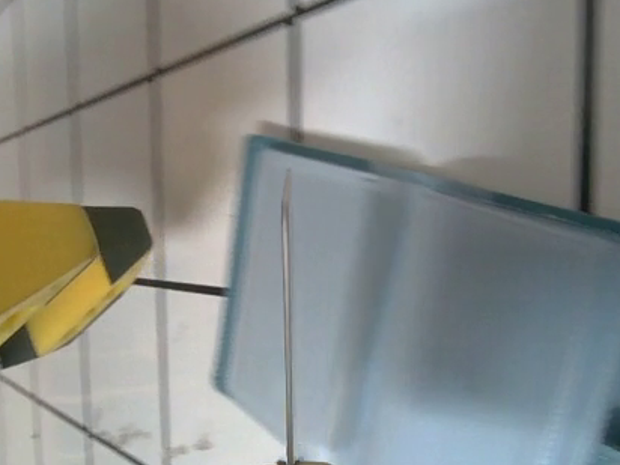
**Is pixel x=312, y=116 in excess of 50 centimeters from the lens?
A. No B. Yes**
A. No

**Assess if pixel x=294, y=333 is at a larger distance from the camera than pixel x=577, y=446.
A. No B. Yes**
B. Yes

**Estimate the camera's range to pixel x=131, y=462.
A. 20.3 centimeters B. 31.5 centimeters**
B. 31.5 centimeters

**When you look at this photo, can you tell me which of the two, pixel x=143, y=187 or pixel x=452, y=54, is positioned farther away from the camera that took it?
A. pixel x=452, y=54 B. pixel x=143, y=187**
B. pixel x=143, y=187

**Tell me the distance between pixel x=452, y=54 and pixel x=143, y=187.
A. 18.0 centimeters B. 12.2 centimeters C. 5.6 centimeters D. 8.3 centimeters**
A. 18.0 centimeters

